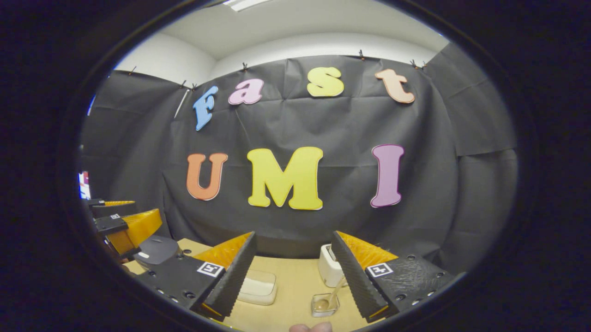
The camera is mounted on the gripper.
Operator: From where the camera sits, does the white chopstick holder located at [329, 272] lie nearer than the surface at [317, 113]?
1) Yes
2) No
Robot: 1) Yes
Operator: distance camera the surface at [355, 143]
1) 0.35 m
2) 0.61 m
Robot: 2) 0.61 m
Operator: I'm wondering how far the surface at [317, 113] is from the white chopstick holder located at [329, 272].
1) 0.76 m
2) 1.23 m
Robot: 1) 0.76 m
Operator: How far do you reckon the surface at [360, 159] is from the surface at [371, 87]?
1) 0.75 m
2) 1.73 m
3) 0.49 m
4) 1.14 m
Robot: 3) 0.49 m
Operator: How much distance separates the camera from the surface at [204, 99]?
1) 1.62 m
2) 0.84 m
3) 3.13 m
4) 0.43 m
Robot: 2) 0.84 m
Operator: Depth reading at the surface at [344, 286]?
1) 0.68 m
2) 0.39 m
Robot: 2) 0.39 m
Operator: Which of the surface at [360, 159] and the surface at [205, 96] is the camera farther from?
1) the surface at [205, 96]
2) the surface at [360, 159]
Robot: 1) the surface at [205, 96]
